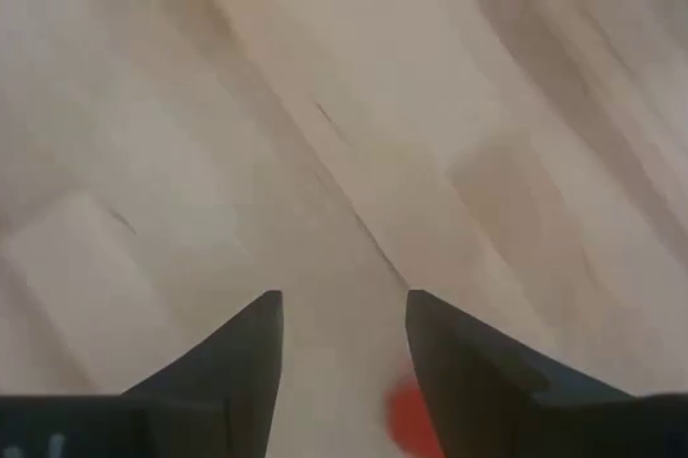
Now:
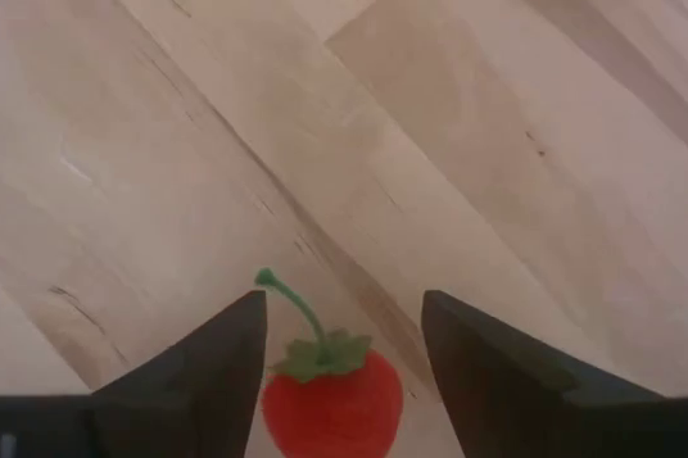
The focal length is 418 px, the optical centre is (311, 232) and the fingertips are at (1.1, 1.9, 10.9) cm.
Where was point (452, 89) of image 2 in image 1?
[536, 223]
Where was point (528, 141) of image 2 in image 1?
[585, 271]
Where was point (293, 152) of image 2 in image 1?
[416, 259]
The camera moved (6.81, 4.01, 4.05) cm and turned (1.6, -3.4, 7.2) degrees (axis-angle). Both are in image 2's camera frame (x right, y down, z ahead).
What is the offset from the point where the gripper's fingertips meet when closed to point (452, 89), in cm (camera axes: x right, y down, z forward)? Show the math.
Match in image 1: (536, 223)
Lens distortion: small
Corrected for the turn = (536, 223) rotated by (-1.6, 3.4, -7.2) degrees = (566, 204)
Shift in y = 204 - 89 = 115 px
Pixels from centre = 204 - 232 = -28 px
Depth = (focal length * move down - pixels from centre * move ahead) / shift = (418 * 4.01 - (-28) * 4.05) / 115 = (1676.18 - (-113.4)) / 115 = 1789.58 / 115 = 15.6 cm
Right of the camera = (x - centre x) * depth / focal length = (452 - 311) * 15.6 / 418 = 5.3 cm
Down from the camera = (y - centre y) * depth / focal length = (89 - 232) * 15.6 / 418 = -5.3 cm
Offset = (right, down, depth) - fingertips = (5.3, -5.3, 15.6) - (1.1, 1.9, 10.9) = (4.2, -7.2, 4.7) cm
Would the fingertips close on that exact spot? no
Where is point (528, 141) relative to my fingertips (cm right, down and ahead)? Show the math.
Match in image 1: (585, 271)
Lens distortion: small
Corrected for the turn = (585, 271) rotated by (-1.6, 3.4, -7.2) degrees = (626, 247)
Shift in y = 247 - 141 = 106 px
Pixels from centre = 247 - 232 = 15 px
Depth = (focal length * move down - pixels from centre * move ahead) / shift = (418 * 4.01 - 15 * 4.05) / 106 = (1676.18 - 60.75) / 106 = 1615.43 / 106 = 15.2 cm
Right of the camera = (x - centre x) * depth / focal length = (528 - 311) * 15.2 / 418 = 7.9 cm
Down from the camera = (y - centre y) * depth / focal length = (141 - 232) * 15.2 / 418 = -3.3 cm
Offset = (right, down, depth) - fingertips = (7.9, -3.3, 15.2) - (1.1, 1.9, 10.9) = (6.8, -5.2, 4.3) cm
Would the fingertips close on that exact spot? no
